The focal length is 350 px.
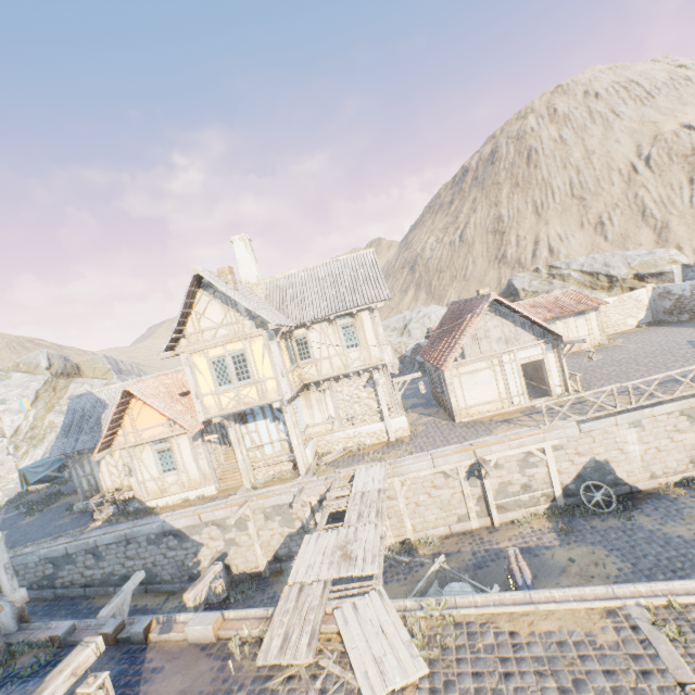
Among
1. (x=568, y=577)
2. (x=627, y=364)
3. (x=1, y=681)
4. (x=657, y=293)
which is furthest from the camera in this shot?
(x=657, y=293)

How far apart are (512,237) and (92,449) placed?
66140mm

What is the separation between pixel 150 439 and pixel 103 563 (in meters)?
5.57

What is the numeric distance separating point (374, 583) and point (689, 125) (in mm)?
81157

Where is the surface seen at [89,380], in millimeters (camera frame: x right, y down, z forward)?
(-29780, 3824, 40125)

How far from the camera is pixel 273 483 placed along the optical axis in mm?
16406

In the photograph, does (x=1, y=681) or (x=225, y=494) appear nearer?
(x=1, y=681)

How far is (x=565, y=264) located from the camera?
119 feet

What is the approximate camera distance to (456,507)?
48.2 feet

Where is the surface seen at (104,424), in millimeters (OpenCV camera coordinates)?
(-14122, 4454, 20219)

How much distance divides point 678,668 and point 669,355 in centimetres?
2011

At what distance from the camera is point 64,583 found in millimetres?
15812

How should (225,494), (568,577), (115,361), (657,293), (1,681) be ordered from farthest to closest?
(115,361), (657,293), (225,494), (568,577), (1,681)

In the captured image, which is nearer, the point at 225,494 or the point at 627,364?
the point at 225,494

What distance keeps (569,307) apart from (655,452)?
14.5 metres

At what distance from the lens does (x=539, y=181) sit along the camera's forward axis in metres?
65.9

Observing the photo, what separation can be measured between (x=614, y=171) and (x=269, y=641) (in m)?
76.6

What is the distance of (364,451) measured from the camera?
17.5 m

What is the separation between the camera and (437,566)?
10.5 m

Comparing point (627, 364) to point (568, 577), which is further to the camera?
point (627, 364)

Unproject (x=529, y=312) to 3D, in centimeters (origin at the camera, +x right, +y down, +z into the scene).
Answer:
(1420, -275, 2712)

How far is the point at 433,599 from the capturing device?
7289 millimetres

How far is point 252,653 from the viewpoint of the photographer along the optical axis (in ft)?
24.6
